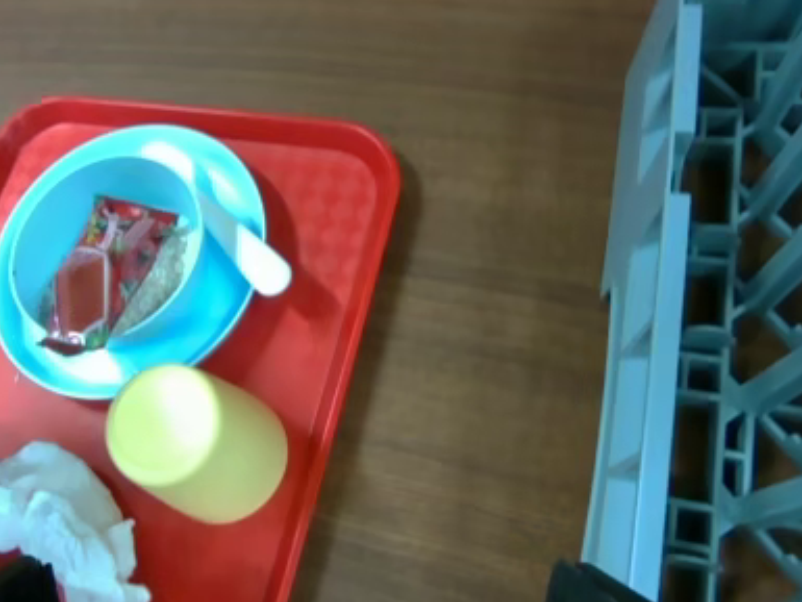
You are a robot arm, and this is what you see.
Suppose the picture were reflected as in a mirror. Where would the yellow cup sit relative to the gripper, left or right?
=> right
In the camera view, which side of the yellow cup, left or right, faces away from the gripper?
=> left
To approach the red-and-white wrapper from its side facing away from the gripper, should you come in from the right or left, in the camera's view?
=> left
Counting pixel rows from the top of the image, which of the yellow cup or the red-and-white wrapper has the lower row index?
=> the red-and-white wrapper
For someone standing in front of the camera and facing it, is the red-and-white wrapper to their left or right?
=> right
